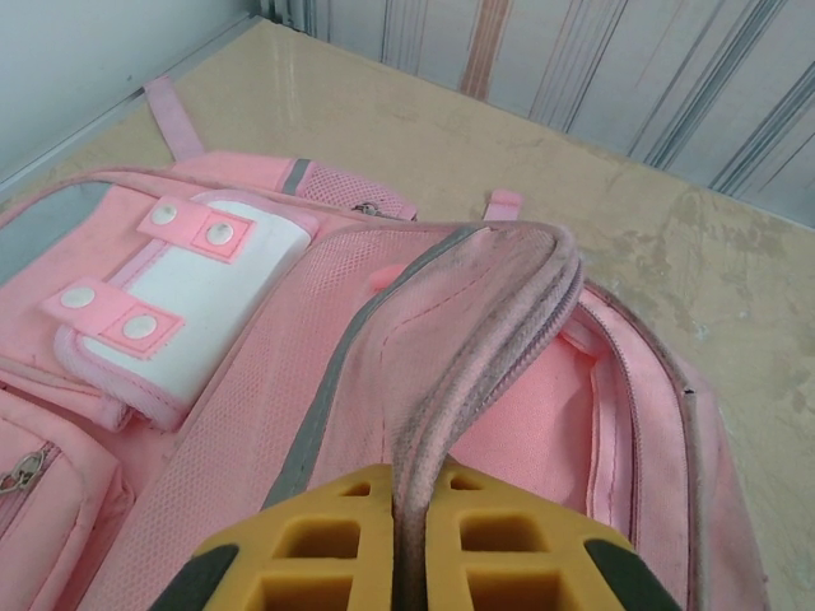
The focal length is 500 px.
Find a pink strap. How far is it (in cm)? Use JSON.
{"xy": [504, 204], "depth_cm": 43.3}
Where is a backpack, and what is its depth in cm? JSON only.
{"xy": [282, 318], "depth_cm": 20.6}
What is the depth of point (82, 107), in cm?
46.6
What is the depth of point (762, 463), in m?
0.33
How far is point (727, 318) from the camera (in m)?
0.39
